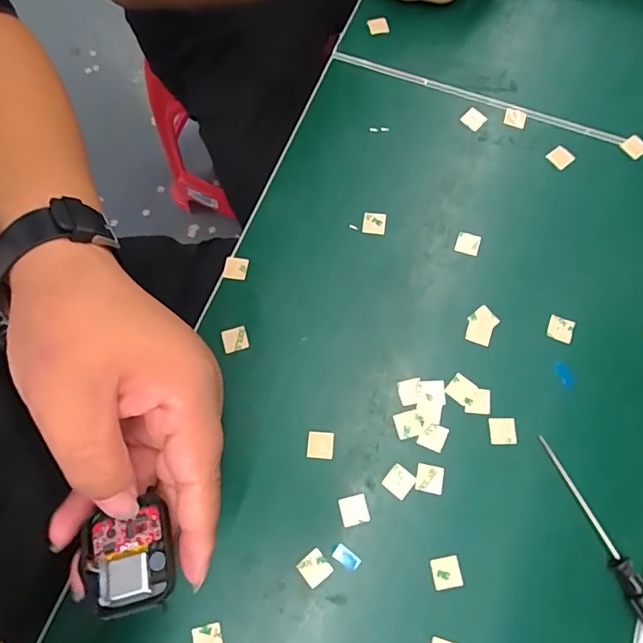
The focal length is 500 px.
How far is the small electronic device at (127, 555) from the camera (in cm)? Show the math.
Edge pixels: (148, 491), (148, 608)
Real span ≈ 4.9 cm
Span in pixels = 608 − 491 = 117 px
Distance = focal length × real span / span in pixels = 500 × 4.9 / 117 = 20.9 cm
